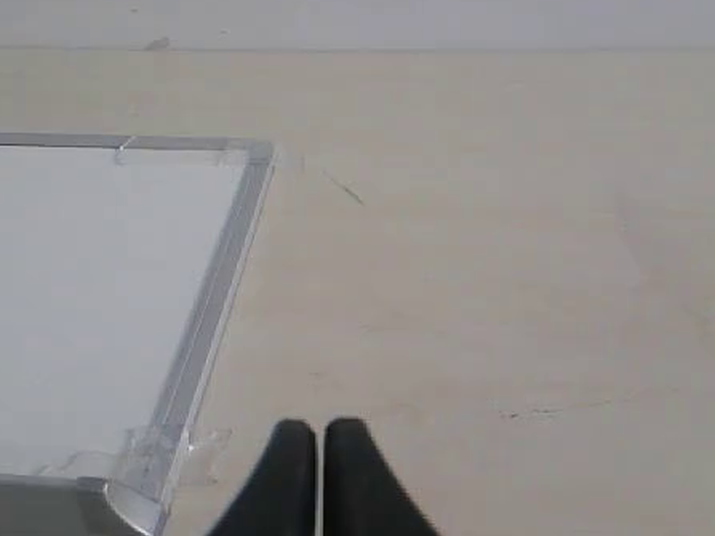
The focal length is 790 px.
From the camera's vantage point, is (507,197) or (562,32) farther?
(562,32)

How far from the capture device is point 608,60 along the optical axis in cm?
63.5

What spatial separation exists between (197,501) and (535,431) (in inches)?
5.61

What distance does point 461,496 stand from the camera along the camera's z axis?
0.311 metres

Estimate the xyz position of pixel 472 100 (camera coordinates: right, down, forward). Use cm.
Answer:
(8.5, -12.4, 58.5)

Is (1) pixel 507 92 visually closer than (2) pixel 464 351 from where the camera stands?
No

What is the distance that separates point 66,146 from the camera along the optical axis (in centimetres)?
54.1

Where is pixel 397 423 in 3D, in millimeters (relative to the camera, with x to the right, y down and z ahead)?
(17, 67, 341)

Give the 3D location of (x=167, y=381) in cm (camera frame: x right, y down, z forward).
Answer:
(-8.8, 5.2, 36.0)

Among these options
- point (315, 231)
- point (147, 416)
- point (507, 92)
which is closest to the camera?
point (147, 416)

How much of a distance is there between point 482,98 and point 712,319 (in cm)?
25.9

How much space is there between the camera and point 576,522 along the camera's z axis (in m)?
0.302

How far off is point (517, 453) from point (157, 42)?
49.4 cm

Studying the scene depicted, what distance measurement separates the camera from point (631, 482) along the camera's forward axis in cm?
31.6

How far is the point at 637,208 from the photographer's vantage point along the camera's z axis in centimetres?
46.7

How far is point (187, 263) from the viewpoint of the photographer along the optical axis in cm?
43.1

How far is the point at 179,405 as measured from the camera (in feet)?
1.142

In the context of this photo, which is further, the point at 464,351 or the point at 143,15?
the point at 143,15

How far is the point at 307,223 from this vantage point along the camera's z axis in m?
0.463

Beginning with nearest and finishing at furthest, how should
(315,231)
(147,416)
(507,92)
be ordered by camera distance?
(147,416) < (315,231) < (507,92)

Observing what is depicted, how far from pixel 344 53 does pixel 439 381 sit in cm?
38.1

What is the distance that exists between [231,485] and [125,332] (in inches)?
4.36

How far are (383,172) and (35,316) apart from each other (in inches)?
8.96
